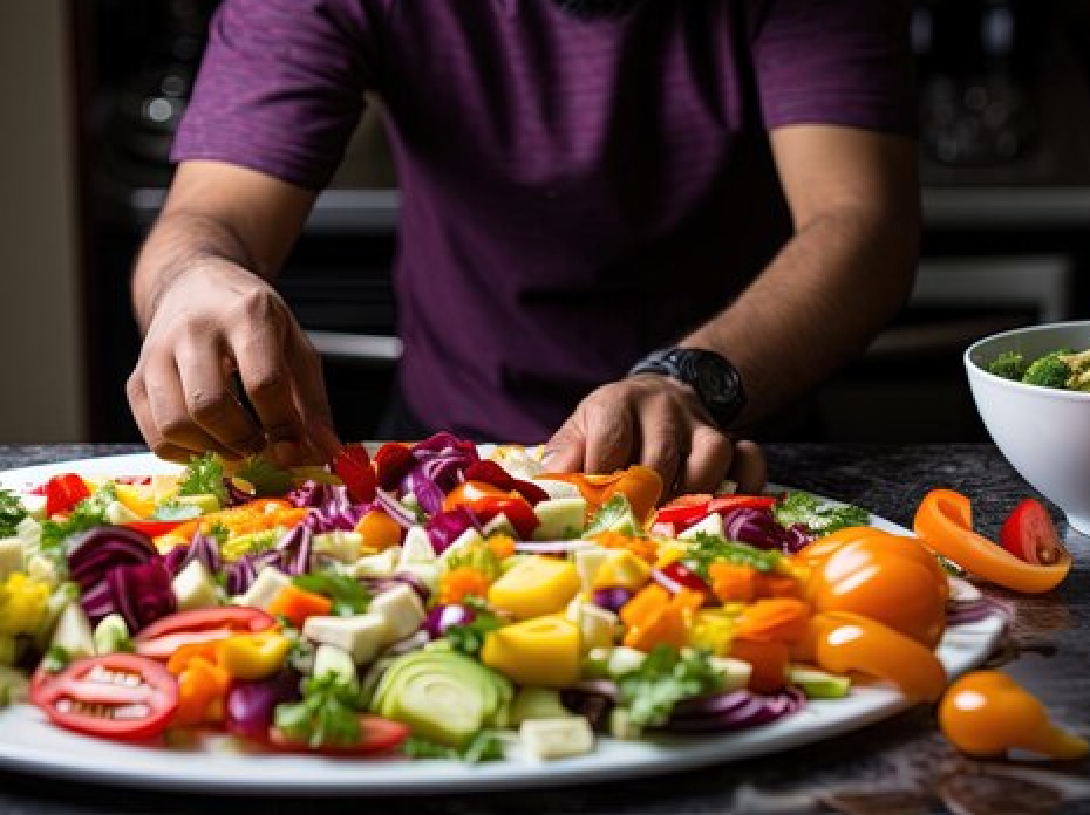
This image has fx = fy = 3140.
How long is the red tomato slice seen at (109, 696) please, in metres? Tell me briefly.
Roughly 0.05 m at its longest.
How long is the yellow cherry tomato seen at (1002, 720) please, in metres? Tell me briefly.
Roughly 0.06 m at its longest.
How long is the orange bell pepper slice seen at (976, 549) please, in metres? Tell me briefly.
Roughly 0.07 m at its longest.
